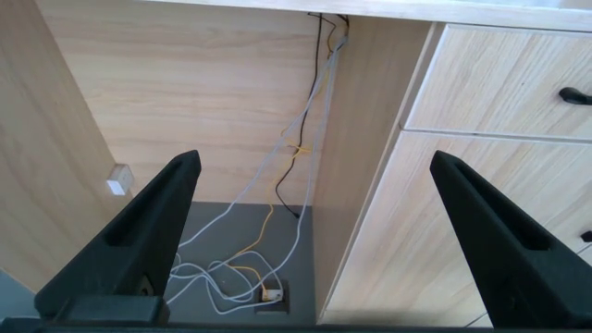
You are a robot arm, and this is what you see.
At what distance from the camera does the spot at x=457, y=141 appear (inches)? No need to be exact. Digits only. 15
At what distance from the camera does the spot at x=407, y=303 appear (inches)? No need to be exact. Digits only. 30
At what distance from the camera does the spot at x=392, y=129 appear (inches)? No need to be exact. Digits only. 16
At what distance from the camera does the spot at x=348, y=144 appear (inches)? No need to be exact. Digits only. 26
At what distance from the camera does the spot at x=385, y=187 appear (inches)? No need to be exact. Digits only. 18
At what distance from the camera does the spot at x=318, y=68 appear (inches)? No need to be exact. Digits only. 33
